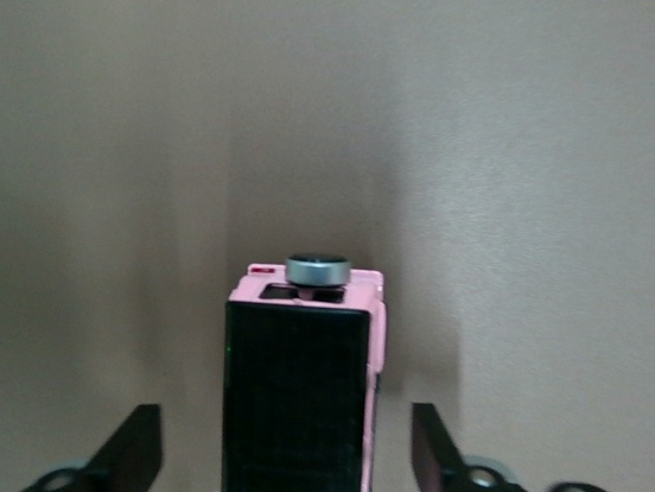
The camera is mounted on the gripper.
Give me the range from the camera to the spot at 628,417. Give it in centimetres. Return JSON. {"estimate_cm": 17.5}
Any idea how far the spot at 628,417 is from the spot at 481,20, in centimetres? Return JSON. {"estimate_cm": 15.7}
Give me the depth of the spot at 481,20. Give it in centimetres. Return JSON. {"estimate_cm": 16.6}
